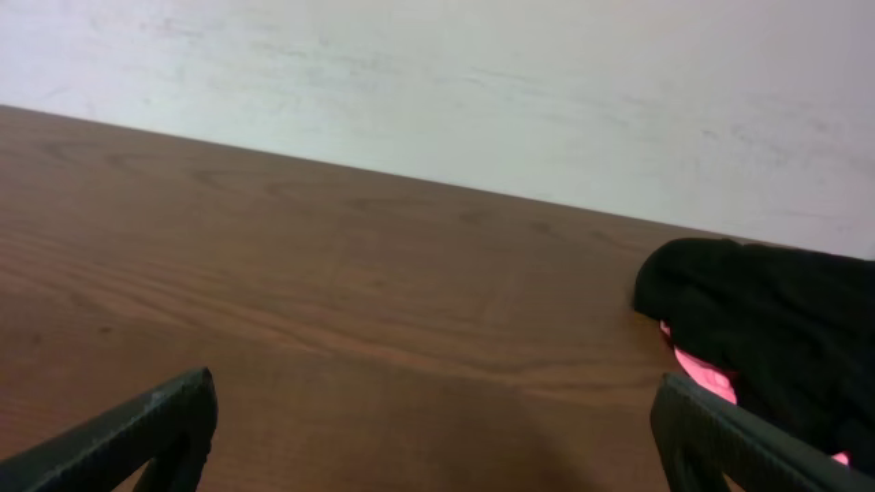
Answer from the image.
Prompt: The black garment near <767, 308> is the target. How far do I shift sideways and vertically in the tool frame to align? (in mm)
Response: 284 mm to the right; 135 mm down.

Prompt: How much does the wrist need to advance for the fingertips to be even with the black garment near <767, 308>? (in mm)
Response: 250 mm.

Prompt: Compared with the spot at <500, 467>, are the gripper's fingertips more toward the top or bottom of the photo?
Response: Top.

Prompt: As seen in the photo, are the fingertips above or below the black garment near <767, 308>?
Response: Below.

